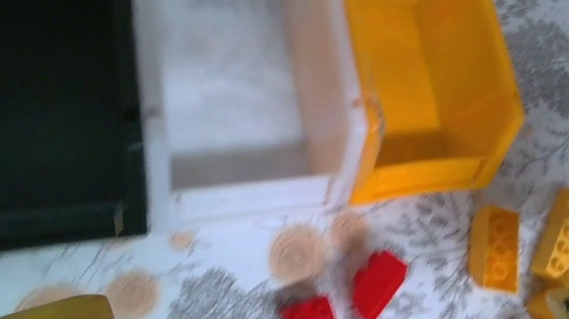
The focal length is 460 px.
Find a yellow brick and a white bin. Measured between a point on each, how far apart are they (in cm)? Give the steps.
Yellow brick: pixel (493, 258), depth ≈ 34.5 cm
White bin: pixel (255, 124), depth ≈ 32.2 cm
Gap across the image ≈ 20.3 cm
Depth gap = 34.5 - 32.2 = 2.3 cm
Distance = √(gap across the image² + depth gap²) = √(20.3² + 2.3²) = 20.4 cm
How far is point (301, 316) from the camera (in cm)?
28.0
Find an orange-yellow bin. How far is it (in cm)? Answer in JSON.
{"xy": [443, 106], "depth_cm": 37.6}
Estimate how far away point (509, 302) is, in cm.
36.5
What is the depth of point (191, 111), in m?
0.31
